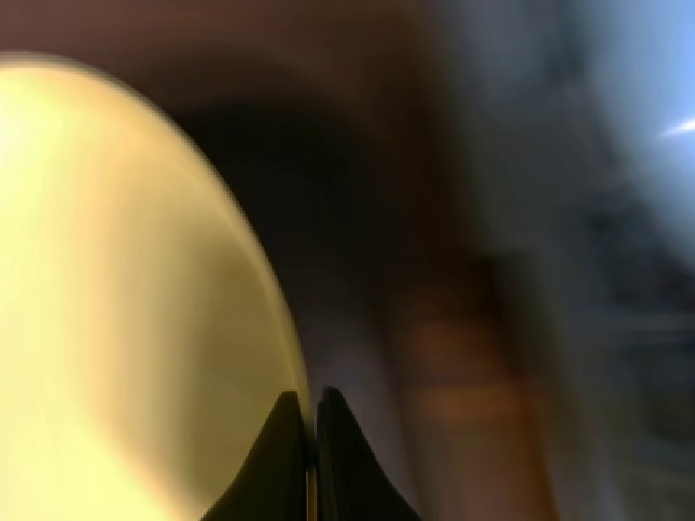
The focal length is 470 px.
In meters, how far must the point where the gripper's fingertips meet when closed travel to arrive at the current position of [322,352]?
0.116

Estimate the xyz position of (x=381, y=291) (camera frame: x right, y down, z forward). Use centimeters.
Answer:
(1.5, 1.4, 21.8)

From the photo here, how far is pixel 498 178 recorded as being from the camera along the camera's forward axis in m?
0.228

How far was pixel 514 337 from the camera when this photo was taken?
0.217 meters

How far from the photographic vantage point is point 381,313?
0.216 metres

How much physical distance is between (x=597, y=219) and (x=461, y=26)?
0.116 metres

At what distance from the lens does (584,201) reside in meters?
0.225

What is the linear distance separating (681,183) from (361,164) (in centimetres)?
14.7

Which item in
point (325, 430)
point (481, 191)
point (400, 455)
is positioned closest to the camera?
point (325, 430)

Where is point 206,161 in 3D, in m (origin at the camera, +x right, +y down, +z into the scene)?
(-0.069, -0.048, 0.223)

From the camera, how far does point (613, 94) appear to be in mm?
237

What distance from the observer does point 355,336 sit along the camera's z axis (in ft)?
0.698

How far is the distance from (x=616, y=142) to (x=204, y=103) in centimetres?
19.8

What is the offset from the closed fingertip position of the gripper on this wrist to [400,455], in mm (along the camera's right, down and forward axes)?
(32, 49, 111)

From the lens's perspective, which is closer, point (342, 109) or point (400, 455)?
point (400, 455)

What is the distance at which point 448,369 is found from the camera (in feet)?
0.703

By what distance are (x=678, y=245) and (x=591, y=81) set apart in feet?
0.283

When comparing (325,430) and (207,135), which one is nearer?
(325,430)

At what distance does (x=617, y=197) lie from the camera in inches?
8.93

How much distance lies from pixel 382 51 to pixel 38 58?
179 millimetres

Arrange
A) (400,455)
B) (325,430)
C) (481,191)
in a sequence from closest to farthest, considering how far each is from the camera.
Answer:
1. (325,430)
2. (400,455)
3. (481,191)

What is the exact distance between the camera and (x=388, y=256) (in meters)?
0.221

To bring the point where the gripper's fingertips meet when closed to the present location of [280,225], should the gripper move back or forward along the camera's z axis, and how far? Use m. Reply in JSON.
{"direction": "forward", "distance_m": 0.125}

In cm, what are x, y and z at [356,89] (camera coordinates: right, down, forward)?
(0.4, -8.6, 23.6)

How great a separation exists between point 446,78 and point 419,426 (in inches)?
6.55

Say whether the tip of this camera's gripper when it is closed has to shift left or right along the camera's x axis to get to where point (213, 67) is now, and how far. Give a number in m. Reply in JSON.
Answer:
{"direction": "left", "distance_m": 0.059}

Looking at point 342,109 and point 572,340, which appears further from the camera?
point 342,109
